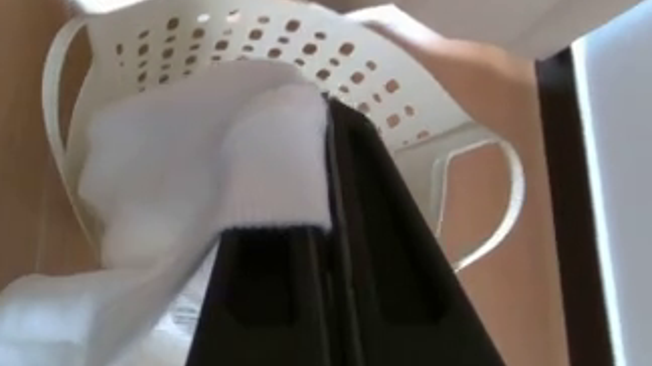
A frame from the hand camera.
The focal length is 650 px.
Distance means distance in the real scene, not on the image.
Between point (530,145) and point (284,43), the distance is 59 centimetres.
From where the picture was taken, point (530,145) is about 119 centimetres away.
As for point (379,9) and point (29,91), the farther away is point (379,9).
